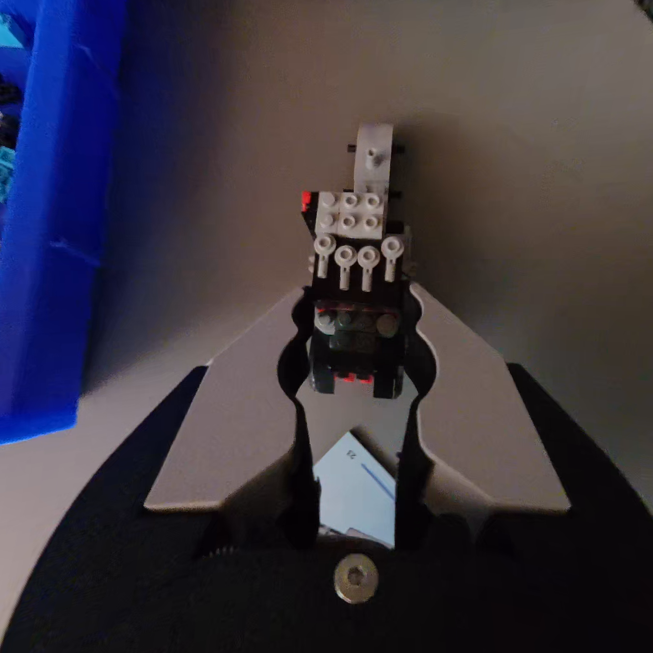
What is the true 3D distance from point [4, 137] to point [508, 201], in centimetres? About 24.6 cm, straight-line.
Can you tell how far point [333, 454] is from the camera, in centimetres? I'd say 16.1 cm.
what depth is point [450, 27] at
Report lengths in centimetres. 20.3 cm, roughly.
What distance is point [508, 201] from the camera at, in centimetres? Its depth is about 18.4 cm.
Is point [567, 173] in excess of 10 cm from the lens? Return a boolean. True
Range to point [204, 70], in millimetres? That's 200 mm.
